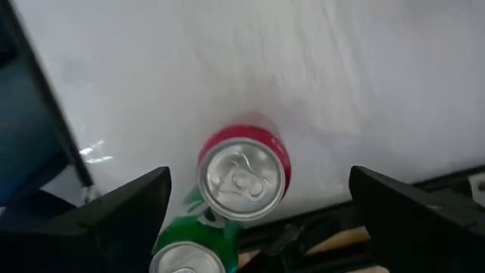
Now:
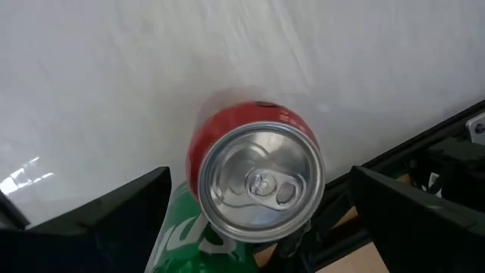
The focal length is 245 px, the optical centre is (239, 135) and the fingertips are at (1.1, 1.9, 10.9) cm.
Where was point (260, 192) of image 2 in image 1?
[238, 184]
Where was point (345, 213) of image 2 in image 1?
[333, 237]
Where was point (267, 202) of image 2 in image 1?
[243, 193]
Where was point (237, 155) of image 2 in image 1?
[228, 158]
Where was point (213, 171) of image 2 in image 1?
[212, 165]
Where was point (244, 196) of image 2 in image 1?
[228, 185]
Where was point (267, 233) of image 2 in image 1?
[241, 215]
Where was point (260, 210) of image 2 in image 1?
[238, 198]
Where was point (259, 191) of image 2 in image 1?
[238, 184]
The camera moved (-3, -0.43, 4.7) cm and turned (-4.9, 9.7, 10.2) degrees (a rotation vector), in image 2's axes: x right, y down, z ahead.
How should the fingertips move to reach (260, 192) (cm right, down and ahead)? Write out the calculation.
In image 1: (238, 184)
Lens distortion: small
Without the rotation = (238, 184) rotated by (4.9, -9.7, -10.2) degrees = (203, 166)
Parallax in x = 203 - 260 = -57 px
Pixels from centre = 203 - 239 = -36 px
Depth = (focal length · move right - pixels from centre · move ahead) / parallax = (245 · (-3) - (-36) · 4.7) / (-57) = (-735 - (-169.2)) / (-57) = -565.8 / (-57) = 9.9 cm
Right of the camera = (x - centre x) · depth / focal length = (260 - 239) · 9.9 / 245 = 0.8 cm
Down from the camera = (y - centre y) · depth / focal length = (192 - 135) · 9.9 / 245 = 2.3 cm
Offset = (right, down, depth) - fingertips = (0.8, 2.3, 9.9) - (1.1, 1.9, 10.9) = (-0.3, 0.4, -1.0) cm
Between the fingers? yes
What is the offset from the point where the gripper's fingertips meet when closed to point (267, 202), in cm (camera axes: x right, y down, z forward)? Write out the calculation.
In image 1: (243, 193)
Lens distortion: small
Without the rotation = (243, 193) rotated by (4.9, -9.7, -10.2) degrees = (210, 174)
Parallax in x = 210 - 267 = -57 px
Pixels from centre = 210 - 239 = -29 px
Depth = (focal length · move right - pixels from centre · move ahead) / parallax = (245 · (-3) - (-29) · 4.7) / (-57) = (-735 - (-136.3)) / (-57) = -598.7 / (-57) = 10.5 cm
Right of the camera = (x - centre x) · depth / focal length = (267 - 239) · 10.5 / 245 = 1.2 cm
Down from the camera = (y - centre y) · depth / focal length = (202 - 135) · 10.5 / 245 = 2.9 cm
Offset = (right, down, depth) - fingertips = (1.2, 2.9, 10.5) - (1.1, 1.9, 10.9) = (0.1, 1.0, -0.4) cm
Between the fingers? yes
